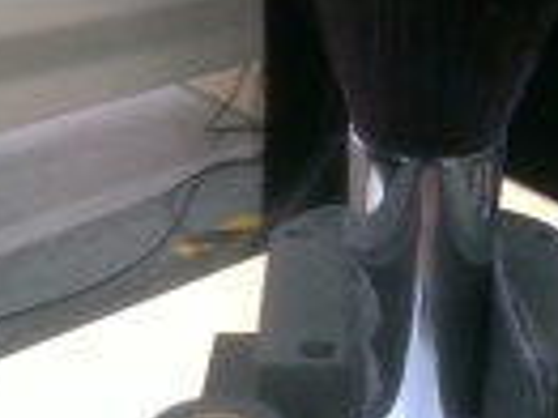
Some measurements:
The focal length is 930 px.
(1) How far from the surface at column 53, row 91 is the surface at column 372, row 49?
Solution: About 1625 millimeters.
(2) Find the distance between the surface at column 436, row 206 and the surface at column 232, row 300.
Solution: About 438 millimeters.
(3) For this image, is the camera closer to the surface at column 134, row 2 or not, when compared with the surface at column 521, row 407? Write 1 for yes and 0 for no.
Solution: 0
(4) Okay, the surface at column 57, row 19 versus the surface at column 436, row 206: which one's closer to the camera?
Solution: The surface at column 436, row 206.
